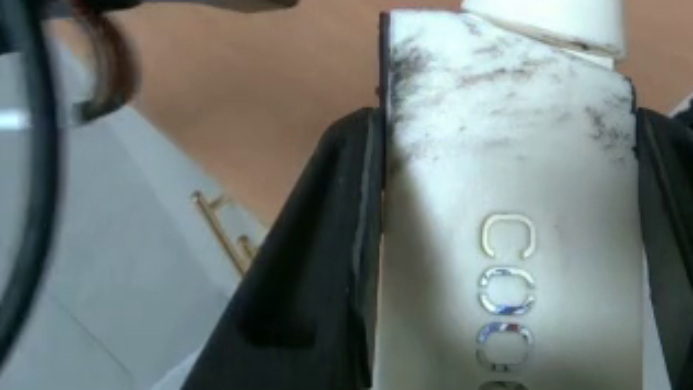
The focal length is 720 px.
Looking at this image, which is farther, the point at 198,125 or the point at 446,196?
the point at 198,125

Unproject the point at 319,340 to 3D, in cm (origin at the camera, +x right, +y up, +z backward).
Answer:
(-0.3, -1.7, -8.8)

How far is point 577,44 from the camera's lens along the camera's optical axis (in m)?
0.122

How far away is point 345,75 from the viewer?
703mm

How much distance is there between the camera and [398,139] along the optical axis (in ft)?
0.411

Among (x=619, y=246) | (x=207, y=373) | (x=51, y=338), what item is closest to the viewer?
(x=207, y=373)

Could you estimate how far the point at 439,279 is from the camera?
0.119m

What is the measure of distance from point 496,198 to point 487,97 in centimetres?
1.8

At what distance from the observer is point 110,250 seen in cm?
118.2

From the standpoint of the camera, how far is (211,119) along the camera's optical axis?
0.708 metres

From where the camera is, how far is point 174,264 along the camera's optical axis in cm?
127.6

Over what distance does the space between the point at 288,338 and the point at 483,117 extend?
2.08 inches

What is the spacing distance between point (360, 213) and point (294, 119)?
57.8 centimetres

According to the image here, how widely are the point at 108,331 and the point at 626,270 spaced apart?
123.7 cm

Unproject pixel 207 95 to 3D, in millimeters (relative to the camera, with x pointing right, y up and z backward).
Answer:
(-136, 101, -736)

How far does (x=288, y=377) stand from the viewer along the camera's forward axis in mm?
83

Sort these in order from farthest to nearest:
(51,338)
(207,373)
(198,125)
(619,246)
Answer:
(51,338) → (198,125) → (619,246) → (207,373)

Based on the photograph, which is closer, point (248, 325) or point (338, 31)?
point (248, 325)

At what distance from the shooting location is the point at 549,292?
116 mm

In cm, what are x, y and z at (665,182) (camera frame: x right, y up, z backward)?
(4.8, 0.2, -10.3)

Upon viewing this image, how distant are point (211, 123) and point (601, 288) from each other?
61.6cm

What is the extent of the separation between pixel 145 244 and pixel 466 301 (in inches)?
45.28

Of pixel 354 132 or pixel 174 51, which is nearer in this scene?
pixel 354 132
